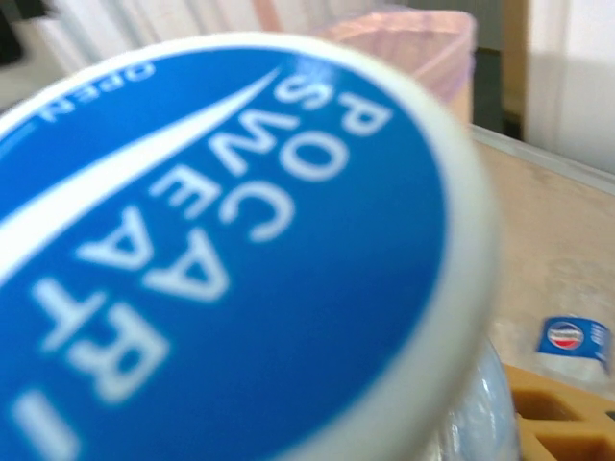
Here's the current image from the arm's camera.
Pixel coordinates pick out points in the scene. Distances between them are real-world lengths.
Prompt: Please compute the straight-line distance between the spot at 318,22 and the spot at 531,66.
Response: Best guess: 39.2 centimetres.

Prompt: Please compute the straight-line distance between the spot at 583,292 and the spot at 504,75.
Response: Best guess: 45.6 centimetres.

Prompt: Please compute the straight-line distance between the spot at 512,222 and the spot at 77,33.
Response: Best guess: 72.0 centimetres.

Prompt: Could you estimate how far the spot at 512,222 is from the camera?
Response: The camera is 55.7 centimetres from the spot at 512,222.

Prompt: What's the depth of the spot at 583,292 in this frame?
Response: Maybe 44.7 centimetres.

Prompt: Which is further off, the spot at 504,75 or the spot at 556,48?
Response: The spot at 504,75 is deeper.

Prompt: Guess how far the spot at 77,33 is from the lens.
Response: The spot at 77,33 sits about 57.7 centimetres away.

